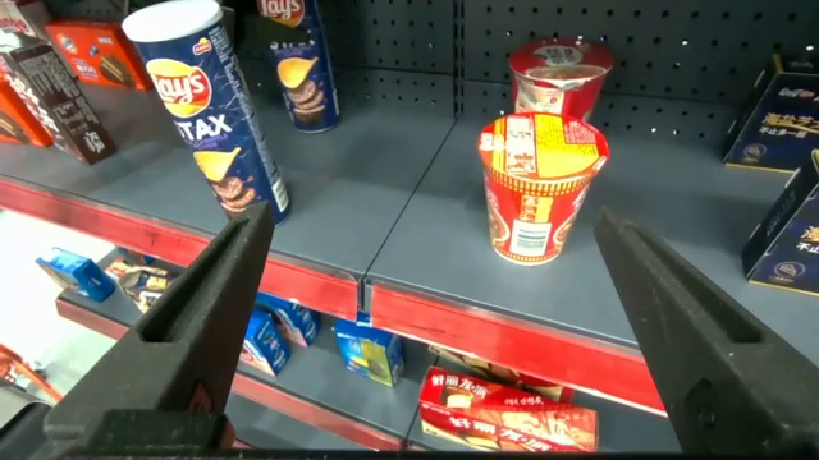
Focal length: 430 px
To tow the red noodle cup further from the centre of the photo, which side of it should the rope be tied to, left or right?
right
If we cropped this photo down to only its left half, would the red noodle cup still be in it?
no
